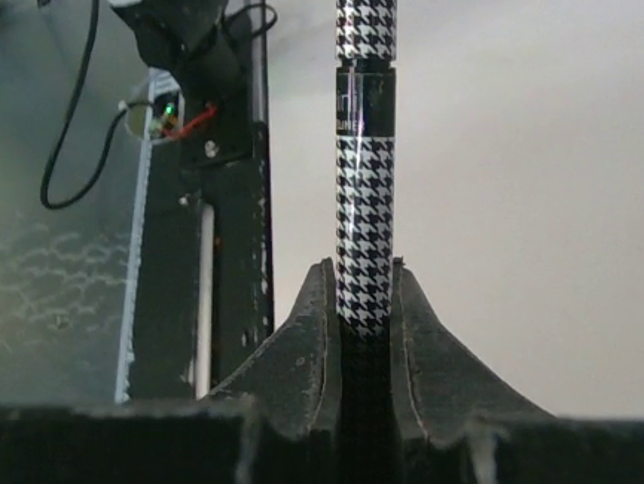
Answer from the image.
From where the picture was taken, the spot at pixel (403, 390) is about 81 mm away.
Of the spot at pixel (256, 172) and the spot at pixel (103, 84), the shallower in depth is the spot at pixel (256, 172).
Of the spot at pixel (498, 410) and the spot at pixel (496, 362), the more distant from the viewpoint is the spot at pixel (496, 362).
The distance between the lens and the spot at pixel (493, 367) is 435 mm.
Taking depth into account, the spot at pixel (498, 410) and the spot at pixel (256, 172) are 523 mm apart.
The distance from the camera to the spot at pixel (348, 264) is 105 mm.
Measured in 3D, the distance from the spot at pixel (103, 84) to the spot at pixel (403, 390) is 713 mm.
